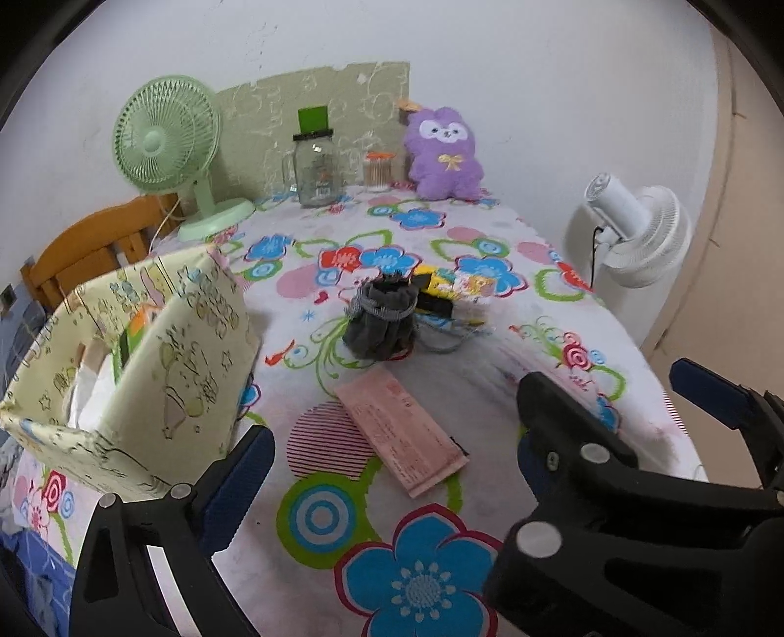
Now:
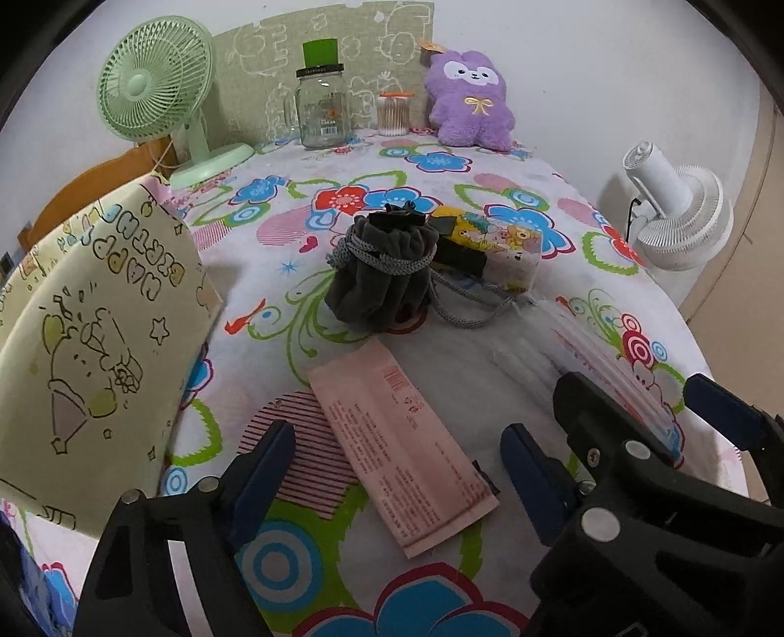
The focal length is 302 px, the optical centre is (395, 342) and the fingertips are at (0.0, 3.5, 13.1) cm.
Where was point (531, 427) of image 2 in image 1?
[489, 414]
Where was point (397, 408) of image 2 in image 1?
[397, 406]
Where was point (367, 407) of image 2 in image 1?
[378, 406]
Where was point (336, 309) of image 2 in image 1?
[351, 346]
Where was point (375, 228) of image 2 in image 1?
[377, 290]
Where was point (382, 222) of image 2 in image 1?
[381, 286]
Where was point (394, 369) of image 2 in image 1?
[393, 382]
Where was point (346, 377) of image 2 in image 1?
[361, 390]
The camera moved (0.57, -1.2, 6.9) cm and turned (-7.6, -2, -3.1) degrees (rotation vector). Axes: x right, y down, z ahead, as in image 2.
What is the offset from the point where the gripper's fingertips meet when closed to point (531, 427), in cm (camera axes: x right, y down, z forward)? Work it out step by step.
Match in image 1: (489, 414)
Lens distortion: large, but it has little effect on this depth
With the camera's turn undone = (489, 414) rotated by (7.6, 2, 3.1) degrees = (495, 378)
Shift in y = 378 − 427 = -49 px
Pixels from centre = 378 − 342 = 36 px
Depth = (focal length × move down − pixels from centre × move ahead) ÷ shift = (302 × (-1.2) − 36 × 6.9) ÷ (-49) = (-362.4 − 248.4) ÷ (-49) = -610.8 ÷ (-49) = 12.5 cm
Right of the camera ≈ 6.2 cm
Down from the camera ≈ 3.8 cm
Offset = (right, down, depth) − fingertips = (6.2, 3.8, 12.5) − (0.0, 3.5, 13.1) = (6.2, 0.3, -0.6) cm
Between the fingers? no
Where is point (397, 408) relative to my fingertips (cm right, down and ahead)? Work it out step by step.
Match in image 1: (397, 406)
Lens distortion: small
With the camera's turn undone = (397, 406) rotated by (7.6, 2, 3.1) degrees = (405, 365)
Shift in y = 365 − 408 = -43 px
Pixels from centre = 365 − 342 = 23 px
Depth = (focal length × move down − pixels from centre × move ahead) ÷ shift = (302 × (-1.2) − 23 × 6.9) ÷ (-43) = (-362.4 − 158.7) ÷ (-43) = -521.1 ÷ (-43) = 12.1 cm
Right of the camera = (x − centre x) × depth ÷ focal length = (397 − 395) × 12.1 ÷ 302 = 0.1 cm
Down from the camera = (y − centre y) × depth ÷ focal length = (408 − 342) × 12.1 ÷ 302 = 2.6 cm
Offset = (right, down, depth) − fingertips = (0.1, 2.6, 12.1) − (0.0, 3.5, 13.1) = (0.1, -0.9, -1.0) cm
Between the fingers? maybe
